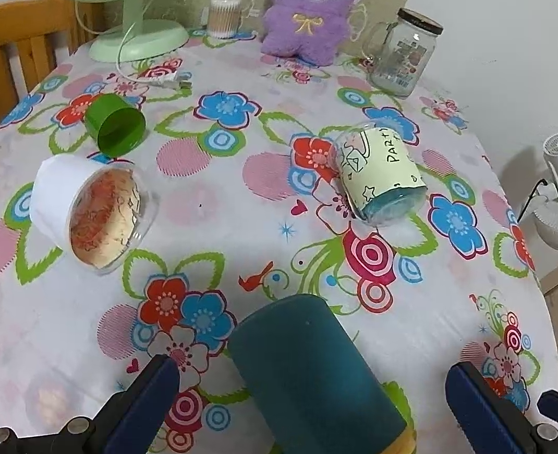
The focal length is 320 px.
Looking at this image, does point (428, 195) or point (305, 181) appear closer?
point (305, 181)

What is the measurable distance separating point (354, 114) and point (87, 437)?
42.4 centimetres

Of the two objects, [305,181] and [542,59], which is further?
[542,59]

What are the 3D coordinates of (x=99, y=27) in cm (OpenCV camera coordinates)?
(-36.9, -41.2, 48.2)

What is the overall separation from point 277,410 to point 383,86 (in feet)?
1.573

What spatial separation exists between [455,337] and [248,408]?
0.577 ft

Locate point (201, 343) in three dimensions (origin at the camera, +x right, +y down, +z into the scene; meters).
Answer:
(-0.052, 0.074, 0.194)

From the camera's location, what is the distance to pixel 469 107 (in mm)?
600

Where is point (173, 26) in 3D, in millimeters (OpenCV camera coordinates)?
(-193, -359, 467)

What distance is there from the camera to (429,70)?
1.823 feet

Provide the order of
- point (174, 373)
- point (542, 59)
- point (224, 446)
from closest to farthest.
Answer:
point (174, 373) < point (224, 446) < point (542, 59)

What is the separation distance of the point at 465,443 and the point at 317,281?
0.176 meters

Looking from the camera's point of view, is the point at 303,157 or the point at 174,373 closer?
the point at 174,373

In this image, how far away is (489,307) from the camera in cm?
25.0

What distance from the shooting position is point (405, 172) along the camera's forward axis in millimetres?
239

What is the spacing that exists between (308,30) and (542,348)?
1.723ft

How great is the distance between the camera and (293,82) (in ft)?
1.391

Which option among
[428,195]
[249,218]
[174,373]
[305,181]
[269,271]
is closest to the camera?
[174,373]

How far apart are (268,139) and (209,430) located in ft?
0.896

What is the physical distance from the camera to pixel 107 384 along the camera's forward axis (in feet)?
0.542

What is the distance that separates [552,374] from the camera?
0.213 m

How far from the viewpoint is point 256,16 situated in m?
0.510

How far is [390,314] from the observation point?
229mm
